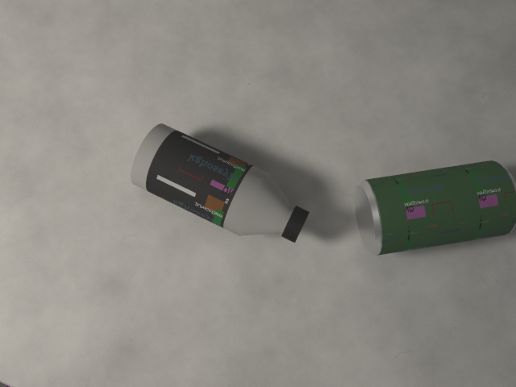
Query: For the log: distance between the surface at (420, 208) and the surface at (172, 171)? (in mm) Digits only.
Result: 204
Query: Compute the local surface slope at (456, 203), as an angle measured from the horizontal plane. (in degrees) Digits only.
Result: 8
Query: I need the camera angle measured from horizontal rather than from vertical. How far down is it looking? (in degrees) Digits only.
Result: 76
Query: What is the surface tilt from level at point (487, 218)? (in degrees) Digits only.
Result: 36
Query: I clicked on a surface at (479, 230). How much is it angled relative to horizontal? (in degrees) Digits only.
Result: 59
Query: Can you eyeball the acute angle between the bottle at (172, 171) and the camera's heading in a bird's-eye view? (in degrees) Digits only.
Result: 64
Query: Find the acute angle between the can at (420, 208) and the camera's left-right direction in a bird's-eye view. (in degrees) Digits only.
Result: 9
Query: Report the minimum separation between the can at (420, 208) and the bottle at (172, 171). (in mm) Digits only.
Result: 46
